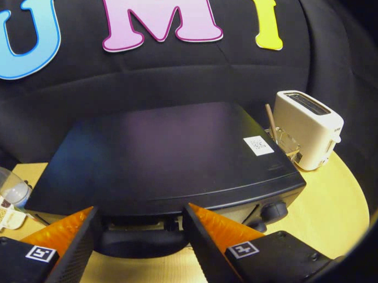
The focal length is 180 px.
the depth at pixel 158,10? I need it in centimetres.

The camera is 34.6 centimetres from pixel 158,10.

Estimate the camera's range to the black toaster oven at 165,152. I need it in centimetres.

20.6 centimetres.

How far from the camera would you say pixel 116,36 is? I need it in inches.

About 14.3 inches.

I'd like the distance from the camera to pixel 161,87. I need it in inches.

I'd estimate 19.9 inches.

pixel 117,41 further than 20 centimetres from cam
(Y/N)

Y

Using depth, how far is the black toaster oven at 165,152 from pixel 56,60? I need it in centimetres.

I get 45.8 centimetres.

